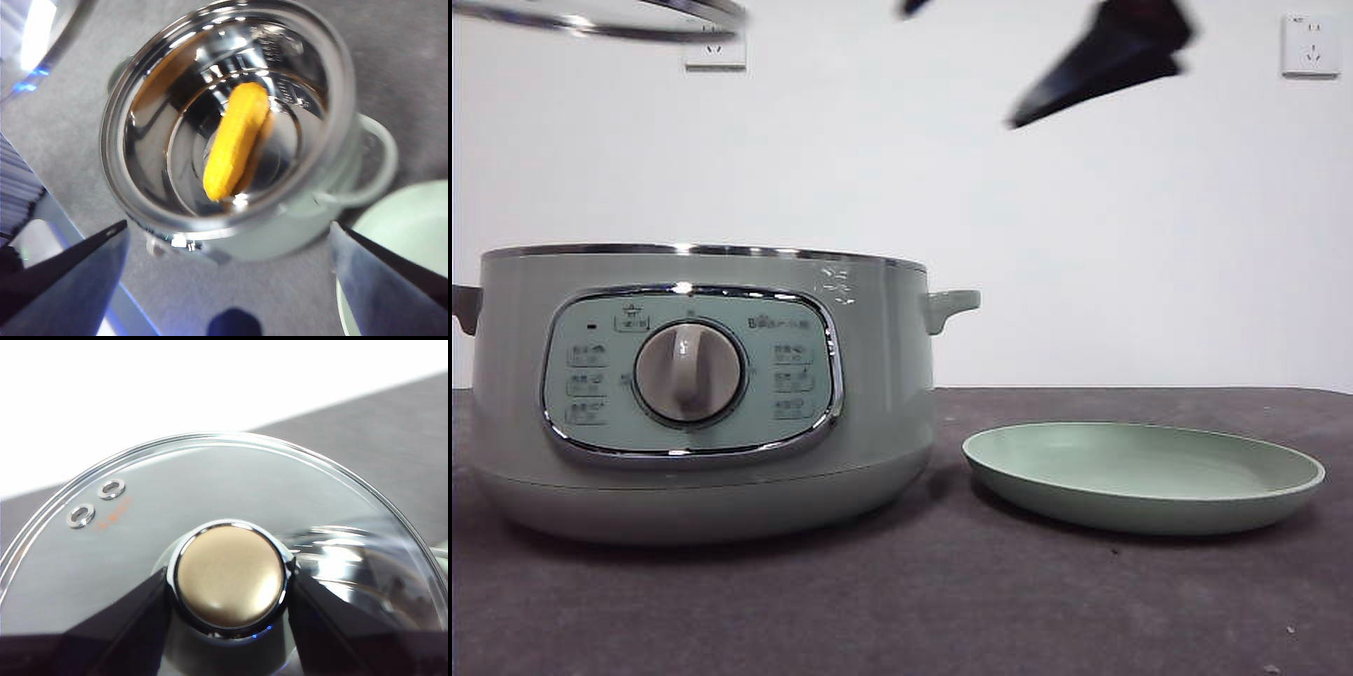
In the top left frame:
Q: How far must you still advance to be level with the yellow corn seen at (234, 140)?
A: 0.184 meters along the approach axis.
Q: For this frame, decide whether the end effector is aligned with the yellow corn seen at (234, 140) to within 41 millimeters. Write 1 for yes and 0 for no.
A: 1
